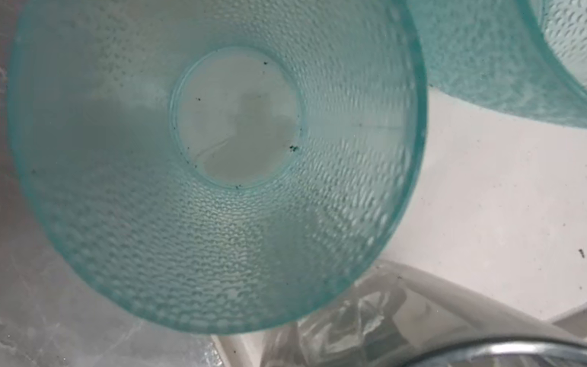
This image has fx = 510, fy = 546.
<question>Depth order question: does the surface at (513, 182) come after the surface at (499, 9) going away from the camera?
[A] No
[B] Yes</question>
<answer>B</answer>
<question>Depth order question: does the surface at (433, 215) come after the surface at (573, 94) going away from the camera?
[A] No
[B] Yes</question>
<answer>B</answer>
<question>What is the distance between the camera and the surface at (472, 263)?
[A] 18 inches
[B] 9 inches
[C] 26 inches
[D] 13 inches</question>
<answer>B</answer>
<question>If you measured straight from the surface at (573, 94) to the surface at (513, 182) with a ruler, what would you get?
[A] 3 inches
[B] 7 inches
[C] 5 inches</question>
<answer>C</answer>
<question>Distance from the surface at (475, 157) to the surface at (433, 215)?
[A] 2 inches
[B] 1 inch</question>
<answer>B</answer>
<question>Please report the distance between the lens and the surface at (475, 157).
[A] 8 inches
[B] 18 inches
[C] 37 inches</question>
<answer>A</answer>
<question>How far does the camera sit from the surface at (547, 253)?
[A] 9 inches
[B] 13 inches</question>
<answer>A</answer>
